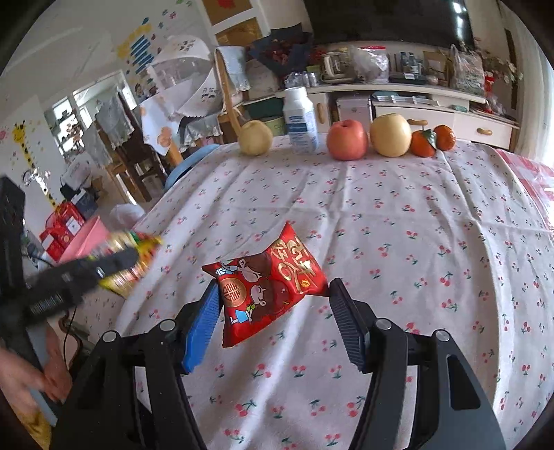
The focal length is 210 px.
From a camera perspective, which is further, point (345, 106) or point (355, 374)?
point (345, 106)

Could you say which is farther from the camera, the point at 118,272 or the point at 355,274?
the point at 355,274

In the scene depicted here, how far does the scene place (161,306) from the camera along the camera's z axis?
0.723 feet

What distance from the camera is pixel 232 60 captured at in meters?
1.093

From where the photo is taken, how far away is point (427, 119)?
3.127ft

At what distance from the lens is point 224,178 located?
0.413 meters

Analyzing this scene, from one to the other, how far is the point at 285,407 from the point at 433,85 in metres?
1.619

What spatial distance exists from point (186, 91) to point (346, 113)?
109.3cm

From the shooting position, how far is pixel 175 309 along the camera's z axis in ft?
0.701

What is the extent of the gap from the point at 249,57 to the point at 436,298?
5.983ft

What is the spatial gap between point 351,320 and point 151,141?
1512mm

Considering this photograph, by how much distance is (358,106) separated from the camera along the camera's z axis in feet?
3.538

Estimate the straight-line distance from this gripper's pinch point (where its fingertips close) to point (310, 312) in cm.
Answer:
6.8

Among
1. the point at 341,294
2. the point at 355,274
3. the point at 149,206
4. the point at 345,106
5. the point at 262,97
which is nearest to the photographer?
the point at 341,294

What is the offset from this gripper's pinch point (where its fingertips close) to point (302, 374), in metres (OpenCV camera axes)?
(0.018, 0.078, 0.011)

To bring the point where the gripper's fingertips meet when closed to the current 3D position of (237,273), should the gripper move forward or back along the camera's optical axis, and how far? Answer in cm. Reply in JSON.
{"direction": "back", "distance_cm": 2.2}

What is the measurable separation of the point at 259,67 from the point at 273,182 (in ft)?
4.699

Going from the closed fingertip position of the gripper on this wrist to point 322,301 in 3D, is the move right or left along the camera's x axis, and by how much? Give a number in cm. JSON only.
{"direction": "right", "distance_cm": 3.9}

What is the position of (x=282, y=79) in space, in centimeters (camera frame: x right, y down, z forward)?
(2.5, -106.1, 123.6)

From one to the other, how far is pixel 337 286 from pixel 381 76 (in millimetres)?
1379

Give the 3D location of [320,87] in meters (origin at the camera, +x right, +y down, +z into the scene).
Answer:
(0.257, -0.880, 1.097)

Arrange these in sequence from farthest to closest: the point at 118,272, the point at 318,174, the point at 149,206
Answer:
the point at 149,206 > the point at 318,174 > the point at 118,272

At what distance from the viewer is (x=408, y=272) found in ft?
0.582

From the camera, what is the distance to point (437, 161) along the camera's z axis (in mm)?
287

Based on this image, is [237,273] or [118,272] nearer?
[237,273]

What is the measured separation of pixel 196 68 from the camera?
41.04 inches

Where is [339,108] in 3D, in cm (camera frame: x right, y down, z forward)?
(37.5, -75.1, 113.5)
